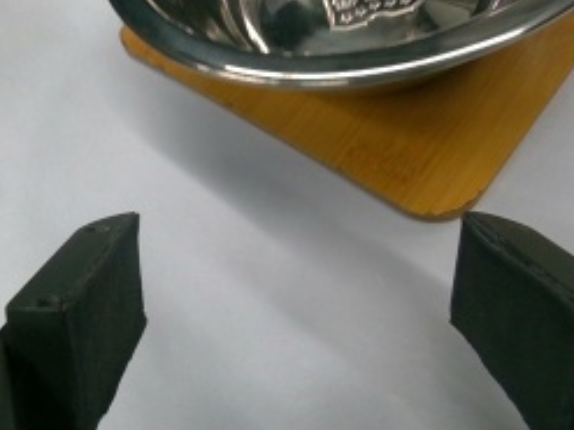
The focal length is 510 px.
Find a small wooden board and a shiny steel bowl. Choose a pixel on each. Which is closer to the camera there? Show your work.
Small wooden board: at (419, 140), depth ≈ 13.7 cm
Shiny steel bowl: at (277, 12), depth ≈ 16.4 cm
Comparison: 13.7 < 16.4
Closer to the camera: small wooden board
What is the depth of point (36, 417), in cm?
7.1
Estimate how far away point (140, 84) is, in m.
0.18
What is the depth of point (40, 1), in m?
0.21
